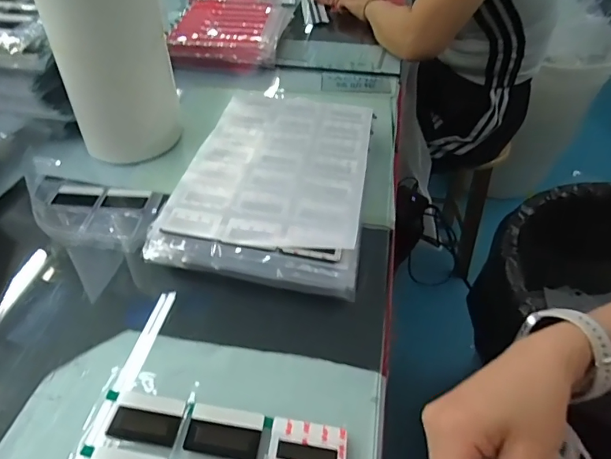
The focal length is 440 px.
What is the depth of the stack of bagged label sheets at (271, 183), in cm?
52.3
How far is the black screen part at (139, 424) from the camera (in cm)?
33.1
